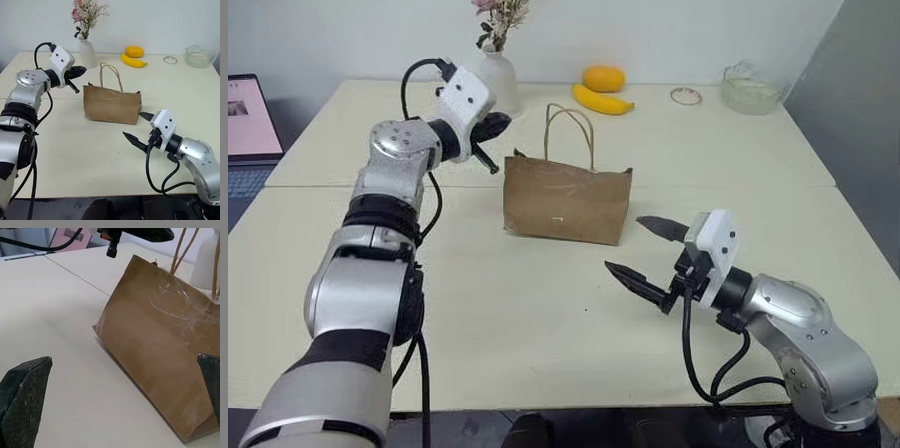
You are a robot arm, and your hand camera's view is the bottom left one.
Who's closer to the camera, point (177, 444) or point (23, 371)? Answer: point (23, 371)
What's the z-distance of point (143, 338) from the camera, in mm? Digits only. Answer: 269
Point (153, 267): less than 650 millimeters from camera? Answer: yes
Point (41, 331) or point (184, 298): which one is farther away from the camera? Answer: point (41, 331)
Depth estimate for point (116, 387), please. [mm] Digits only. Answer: 269
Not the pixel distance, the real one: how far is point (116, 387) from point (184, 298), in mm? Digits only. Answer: 131
